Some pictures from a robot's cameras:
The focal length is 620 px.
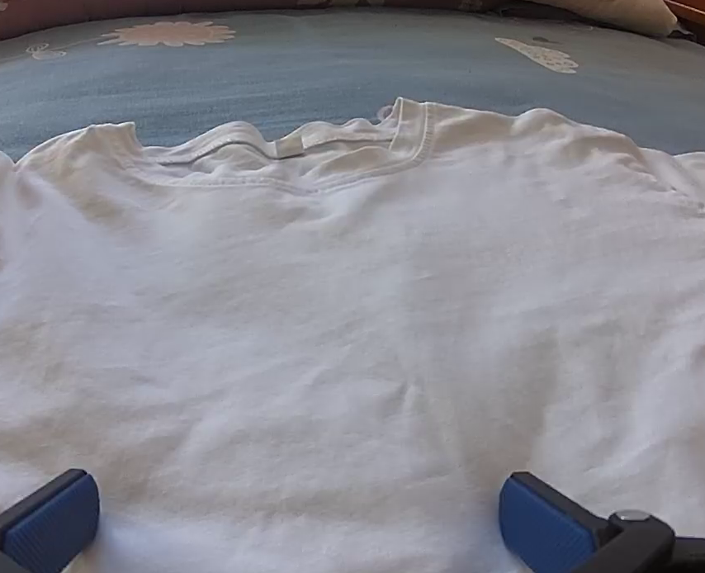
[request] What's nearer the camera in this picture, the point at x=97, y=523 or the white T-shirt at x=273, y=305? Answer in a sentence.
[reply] In the depth comparison of the point at x=97, y=523 and the white T-shirt at x=273, y=305, the closer one is the point at x=97, y=523.
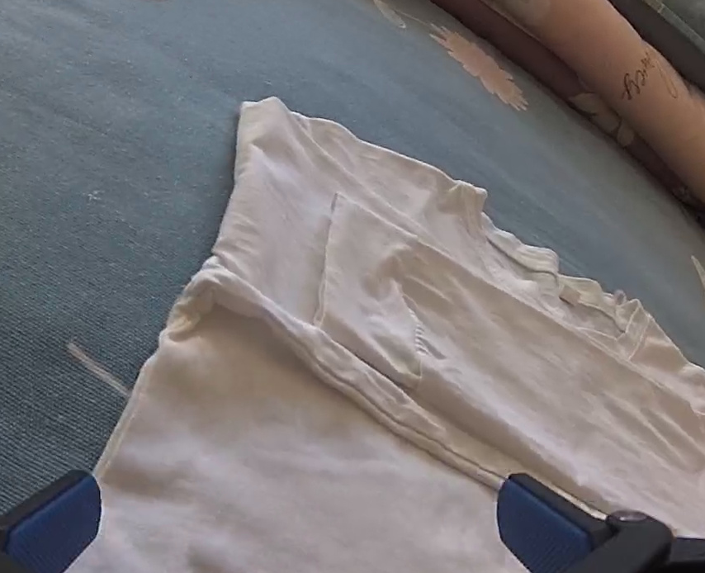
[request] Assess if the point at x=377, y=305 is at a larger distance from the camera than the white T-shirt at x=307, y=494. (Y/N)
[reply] Y.
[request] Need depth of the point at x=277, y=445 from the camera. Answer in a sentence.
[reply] Judging by eye, the point at x=277, y=445 is 0.207m from the camera.
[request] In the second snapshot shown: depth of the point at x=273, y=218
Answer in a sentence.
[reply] The camera sees the point at x=273, y=218 at a depth of 0.268m.
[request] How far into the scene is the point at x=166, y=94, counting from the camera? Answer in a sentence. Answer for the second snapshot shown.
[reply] Measured from the camera, the point at x=166, y=94 is 0.308m away.
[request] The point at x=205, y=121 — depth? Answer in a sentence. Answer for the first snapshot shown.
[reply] Seen from the camera, the point at x=205, y=121 lies at a depth of 0.368m.
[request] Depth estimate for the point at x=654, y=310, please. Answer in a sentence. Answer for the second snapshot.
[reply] Judging by eye, the point at x=654, y=310 is 0.503m from the camera.
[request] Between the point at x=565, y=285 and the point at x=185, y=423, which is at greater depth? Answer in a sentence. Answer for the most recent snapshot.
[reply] Depth comparison of the point at x=565, y=285 and the point at x=185, y=423: the farther is the point at x=565, y=285.
